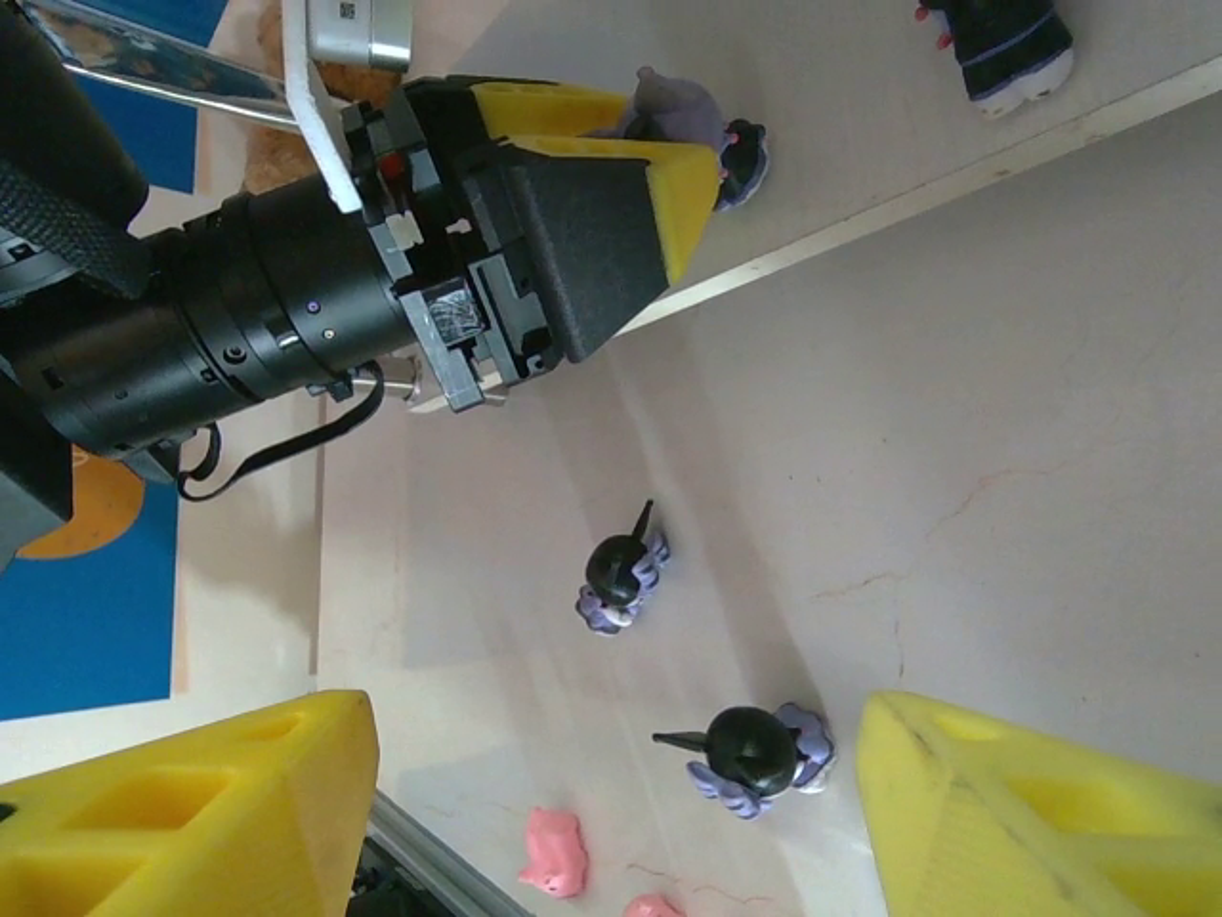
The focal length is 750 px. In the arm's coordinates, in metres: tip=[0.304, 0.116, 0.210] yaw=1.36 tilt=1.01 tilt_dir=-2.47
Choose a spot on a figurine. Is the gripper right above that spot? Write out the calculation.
Figurine: pixel (760, 753)
Where the gripper would land: (1140, 618)
Error right in the image ≈ -0.110 m
Error up in the image ≈ -0.056 m
Image right, in the arm's axes = (cos(yaw), sin(yaw)) = (cos(1.36), sin(1.36)) = (0.209, 0.978)
Image up, in the arm's axes = (-sin(yaw), cos(yaw)) = (-0.978, 0.209)
Move = error right × image right + error up × image up = -0.110 × (0.209, 0.978) + (-0.056) × (-0.978, 0.209) = (0.032, -0.119) m
Target = tip + move = (0.304, 0.116) + (0.032, -0.119) = (0.336, -0.003) m
Distance to move = √(0.032² + (-0.119)²) = 0.123 m
Lined up (within 0.02 m)? 0.123 ≥ 0.02, so no
